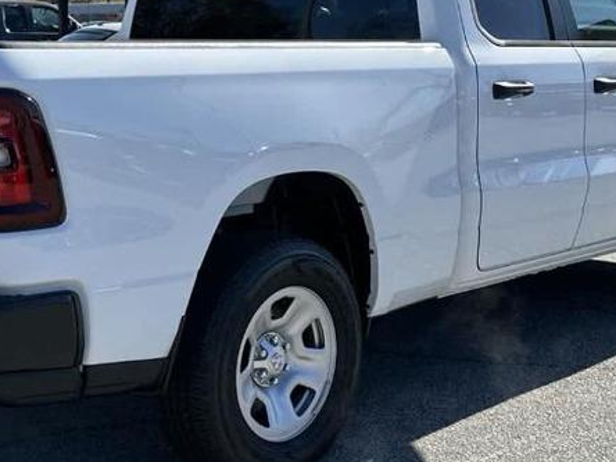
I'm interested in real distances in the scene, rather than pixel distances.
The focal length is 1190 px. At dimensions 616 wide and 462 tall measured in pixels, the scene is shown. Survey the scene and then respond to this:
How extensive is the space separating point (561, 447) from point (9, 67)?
2491 millimetres

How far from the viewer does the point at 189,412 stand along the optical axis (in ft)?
12.1

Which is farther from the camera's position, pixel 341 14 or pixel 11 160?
pixel 341 14

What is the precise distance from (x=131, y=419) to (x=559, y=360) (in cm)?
205

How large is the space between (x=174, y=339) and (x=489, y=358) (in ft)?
7.74

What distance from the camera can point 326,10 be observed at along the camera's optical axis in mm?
4927

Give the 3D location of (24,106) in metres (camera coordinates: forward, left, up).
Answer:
(3.09, 0.75, 0.33)

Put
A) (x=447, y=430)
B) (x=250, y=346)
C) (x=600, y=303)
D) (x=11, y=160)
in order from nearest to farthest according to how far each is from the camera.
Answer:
(x=11, y=160)
(x=250, y=346)
(x=447, y=430)
(x=600, y=303)

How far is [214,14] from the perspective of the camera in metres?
5.25

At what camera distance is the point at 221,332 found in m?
3.66

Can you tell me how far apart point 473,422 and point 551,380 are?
68cm

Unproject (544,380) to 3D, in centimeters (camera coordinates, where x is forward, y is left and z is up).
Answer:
(524, -101, -64)

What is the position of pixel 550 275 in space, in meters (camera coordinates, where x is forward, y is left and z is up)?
(7.29, -1.44, -0.26)

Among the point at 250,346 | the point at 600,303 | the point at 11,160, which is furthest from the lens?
the point at 600,303

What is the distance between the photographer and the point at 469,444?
445cm

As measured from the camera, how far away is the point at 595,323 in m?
6.19

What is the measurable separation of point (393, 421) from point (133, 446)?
102cm

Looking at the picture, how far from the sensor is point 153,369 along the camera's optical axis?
352 cm

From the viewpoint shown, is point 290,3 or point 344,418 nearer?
point 344,418

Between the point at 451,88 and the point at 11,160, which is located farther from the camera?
the point at 451,88

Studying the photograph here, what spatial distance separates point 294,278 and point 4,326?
110 centimetres

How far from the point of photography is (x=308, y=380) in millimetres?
4110

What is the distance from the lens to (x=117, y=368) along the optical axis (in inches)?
134
